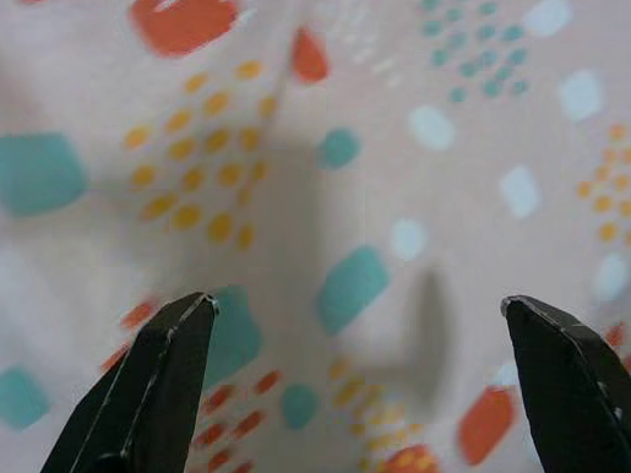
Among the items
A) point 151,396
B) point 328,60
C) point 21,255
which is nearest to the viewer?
point 151,396

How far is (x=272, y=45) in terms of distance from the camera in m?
0.14

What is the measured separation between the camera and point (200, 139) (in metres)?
0.13

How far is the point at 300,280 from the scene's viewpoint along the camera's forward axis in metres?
0.15

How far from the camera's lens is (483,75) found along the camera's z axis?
0.546ft

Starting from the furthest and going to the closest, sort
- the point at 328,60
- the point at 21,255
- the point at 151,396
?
1. the point at 328,60
2. the point at 21,255
3. the point at 151,396

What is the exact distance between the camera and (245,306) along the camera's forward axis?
141 mm

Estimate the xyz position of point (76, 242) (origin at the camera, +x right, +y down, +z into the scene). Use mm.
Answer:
(-57, 1, 120)

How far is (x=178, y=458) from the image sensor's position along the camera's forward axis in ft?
0.28

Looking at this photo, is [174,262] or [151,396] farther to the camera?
[174,262]

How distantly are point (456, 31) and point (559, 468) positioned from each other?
133 mm

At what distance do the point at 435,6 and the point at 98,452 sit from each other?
0.15 m

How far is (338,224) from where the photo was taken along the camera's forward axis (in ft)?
0.50

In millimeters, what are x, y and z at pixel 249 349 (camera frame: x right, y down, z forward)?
(-19, 33, 144)

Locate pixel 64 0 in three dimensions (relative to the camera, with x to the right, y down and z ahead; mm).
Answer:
(-61, -58, 124)

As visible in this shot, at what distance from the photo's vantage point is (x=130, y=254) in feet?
0.41

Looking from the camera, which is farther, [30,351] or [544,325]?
[30,351]

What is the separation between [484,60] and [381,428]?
128 millimetres

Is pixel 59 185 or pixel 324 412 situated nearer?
pixel 59 185

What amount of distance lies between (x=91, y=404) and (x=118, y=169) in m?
0.07

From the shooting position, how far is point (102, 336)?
0.12 meters

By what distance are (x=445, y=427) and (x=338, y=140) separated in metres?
0.11

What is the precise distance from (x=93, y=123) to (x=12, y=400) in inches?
2.70
